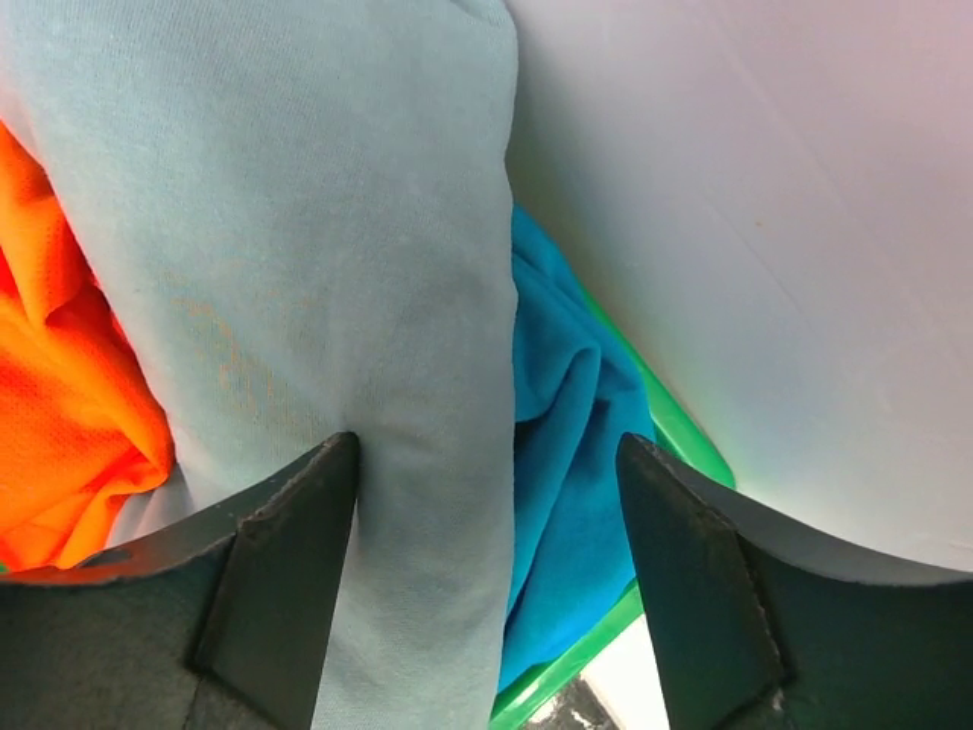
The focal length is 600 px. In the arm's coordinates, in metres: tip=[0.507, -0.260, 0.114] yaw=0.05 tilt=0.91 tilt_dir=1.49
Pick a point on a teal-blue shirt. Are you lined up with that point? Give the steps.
Teal-blue shirt: at (566, 441)
Going straight down, the gripper lands at: (485, 449)
Gap right in the picture: about 0.026 m
Gap up in the picture: about 0.000 m
Picture right, in the arm's axes = (cos(yaw), sin(yaw)) = (cos(0.05), sin(0.05)) = (0.999, 0.050)
Picture up, in the arm's axes = (-sin(yaw), cos(yaw)) = (-0.050, 0.999)
Move = gap right * picture right + gap up * picture up = 0.026 * (0.999, 0.050) + 0.000 * (-0.050, 0.999) = (0.026, 0.001) m
Target = tip + move = (0.507, -0.260) + (0.026, 0.001) = (0.533, -0.259) m
Distance to move = sqrt(0.026^2 + 0.001^2) = 0.026 m
Lined up (within 0.02 m)? 0.026 >= 0.02, so no
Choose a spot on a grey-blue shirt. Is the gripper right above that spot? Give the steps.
Grey-blue shirt: at (306, 259)
Going straight down, the gripper lands at: (485, 449)
Gap right in the picture: about -0.041 m
Gap up in the picture: about 0.043 m
Picture right, in the arm's axes = (cos(yaw), sin(yaw)) = (cos(0.05), sin(0.05)) = (0.999, 0.050)
Picture up, in the arm's axes = (-sin(yaw), cos(yaw)) = (-0.050, 0.999)
Move = gap right * picture right + gap up * picture up = -0.041 * (0.999, 0.050) + 0.043 * (-0.050, 0.999) = (-0.043, 0.041) m
Target = tip + move = (0.507, -0.260) + (-0.043, 0.041) = (0.464, -0.219) m
Distance to move = sqrt((-0.043)^2 + 0.041^2) = 0.059 m
Lined up (within 0.02 m)? 0.059 >= 0.02, so no
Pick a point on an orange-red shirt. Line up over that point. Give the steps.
Orange-red shirt: at (61, 396)
Going straight down, the gripper lands at: (485, 449)
Gap right in the picture: about -0.115 m
Gap up in the picture: about 0.015 m
Picture right, in the arm's axes = (cos(yaw), sin(yaw)) = (cos(0.05), sin(0.05)) = (0.999, 0.050)
Picture up, in the arm's axes = (-sin(yaw), cos(yaw)) = (-0.050, 0.999)
Move = gap right * picture right + gap up * picture up = -0.115 * (0.999, 0.050) + 0.015 * (-0.050, 0.999) = (-0.116, 0.009) m
Target = tip + move = (0.507, -0.260) + (-0.116, 0.009) = (0.391, -0.251) m
Distance to move = sqrt((-0.116)^2 + 0.009^2) = 0.116 m
Lined up already (within 0.02 m)? 0.116 >= 0.02, so no
